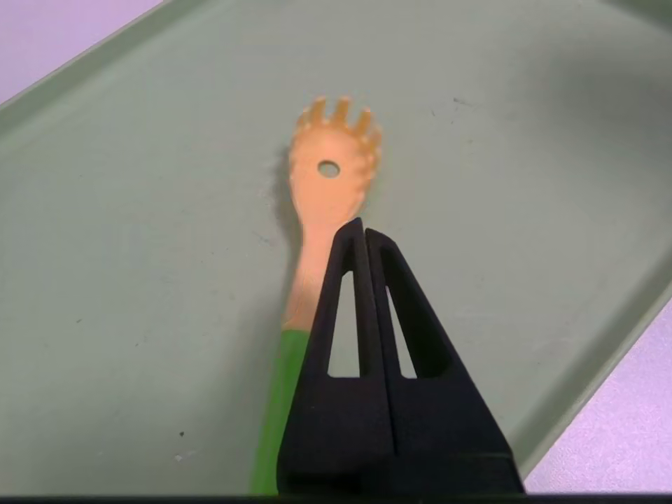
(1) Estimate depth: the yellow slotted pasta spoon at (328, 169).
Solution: The depth is 8.1 inches.
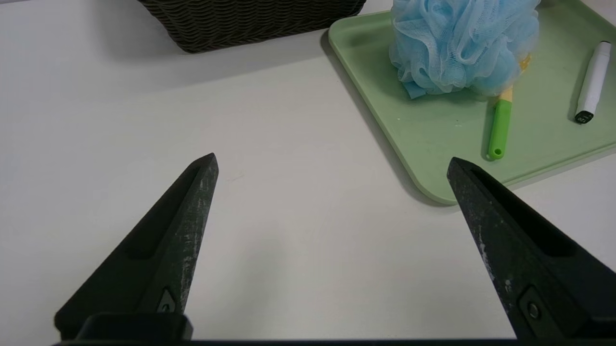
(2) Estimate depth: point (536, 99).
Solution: The depth is 13.6 inches.
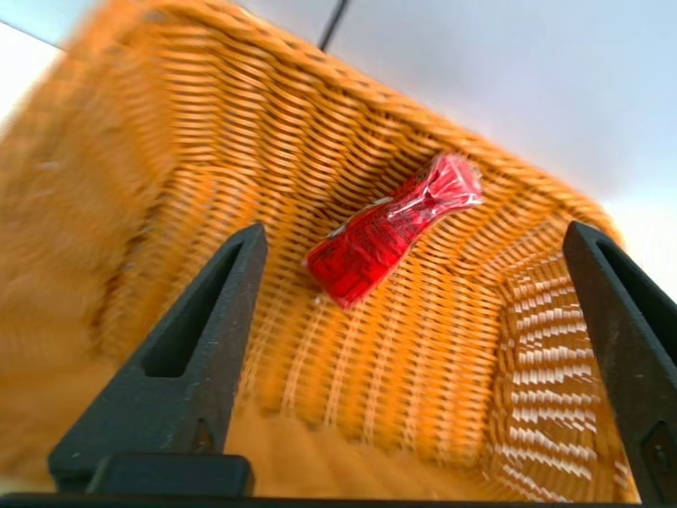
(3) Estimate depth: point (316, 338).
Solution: The depth is 10.1 inches.
